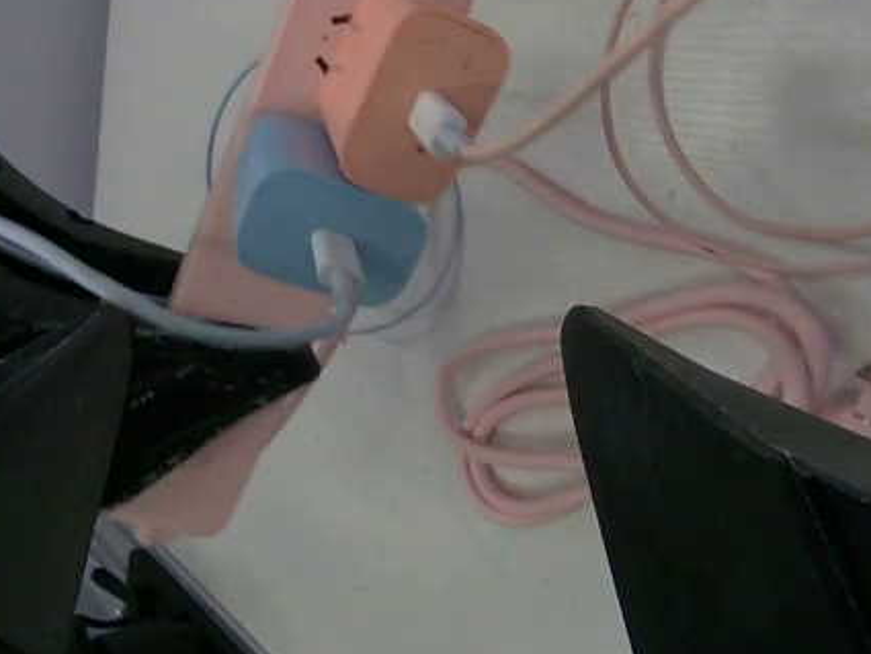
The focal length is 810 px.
Operator: Relative to the line the gripper points along, is the blue charger at most 28 mm off?
Robot: Yes.
Operator: What lateral direction should the gripper take to approach the long pink socket block seen at <193, 503>?
Robot: Left.
Operator: For the plug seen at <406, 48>, the stationary target, which direction must the long pink socket block seen at <193, 503> be moved horizontally in the image?
Robot: Right.
Operator: What is the depth of the long pink socket block seen at <193, 503> relative to the plug, as seen from the camera: farther or closer?
Robot: Farther.
